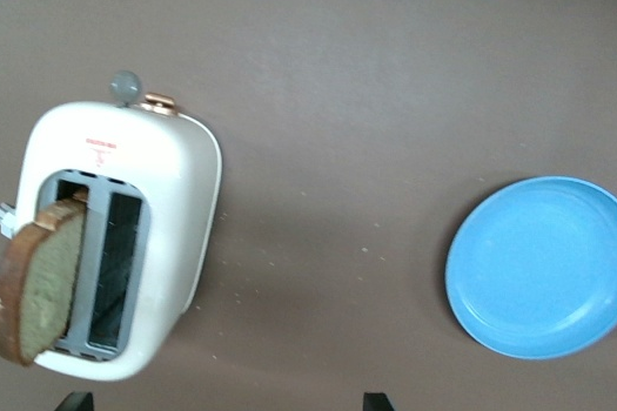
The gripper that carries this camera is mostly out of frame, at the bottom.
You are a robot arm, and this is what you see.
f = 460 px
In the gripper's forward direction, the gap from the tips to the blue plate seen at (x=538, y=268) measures 32.3 cm.
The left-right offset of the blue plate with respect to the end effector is 31.1 cm to the right.
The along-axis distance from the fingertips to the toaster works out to 17.5 cm.
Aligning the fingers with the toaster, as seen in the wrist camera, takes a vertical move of 9.8 cm up.
